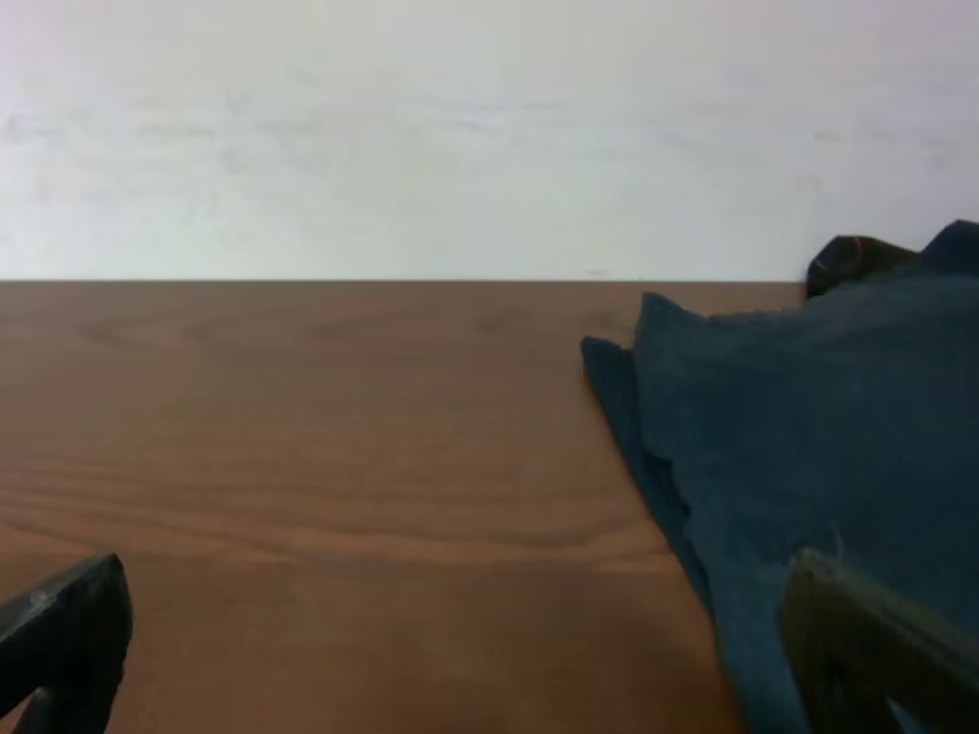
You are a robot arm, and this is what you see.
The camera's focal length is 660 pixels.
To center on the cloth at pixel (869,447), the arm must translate right.
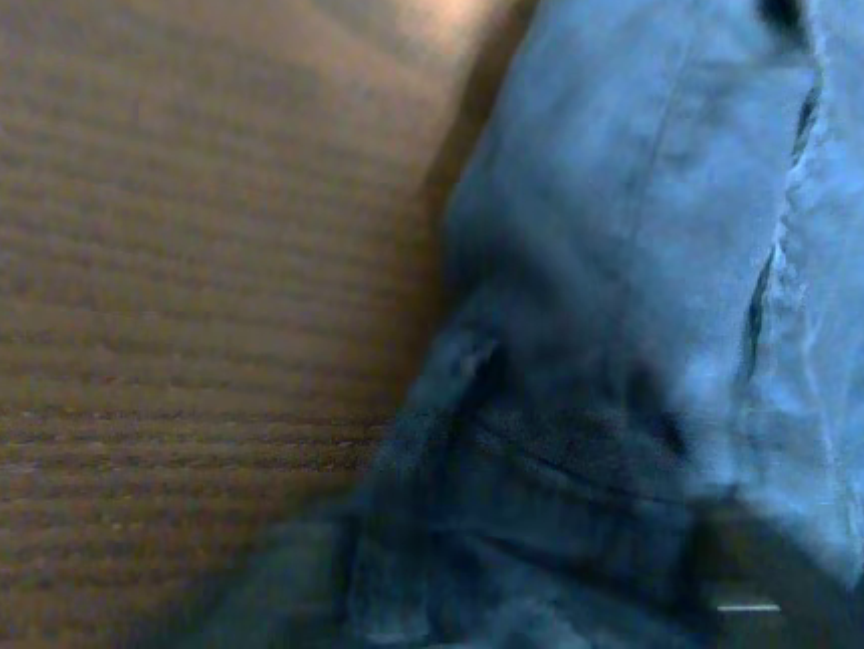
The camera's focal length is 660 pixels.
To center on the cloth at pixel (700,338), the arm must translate right.
